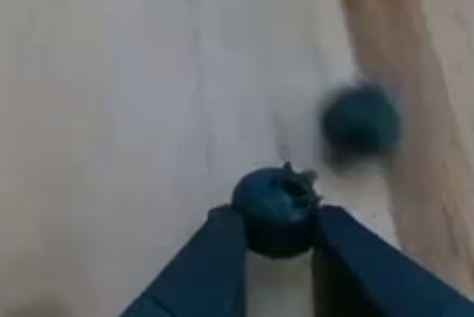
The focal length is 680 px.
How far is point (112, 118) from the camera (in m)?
0.131
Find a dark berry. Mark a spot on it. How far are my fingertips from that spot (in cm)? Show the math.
Where the fingertips would meet: pixel (280, 239), depth ≈ 10.9 cm
Dark berry: pixel (273, 210), depth ≈ 10.6 cm
Ahead = object depth − fingertip depth = 10.6 − 10.9 = -0.3 cm
Right of the fingertips ≈ -0.1 cm
Down from the fingertips ≈ -0.5 cm
Distance = √(ahead² + right² + down²) = √((-0.3)² + (-0.1)² + (-0.5)²) = 0.6 cm
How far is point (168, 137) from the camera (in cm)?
12.9
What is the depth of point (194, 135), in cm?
12.9
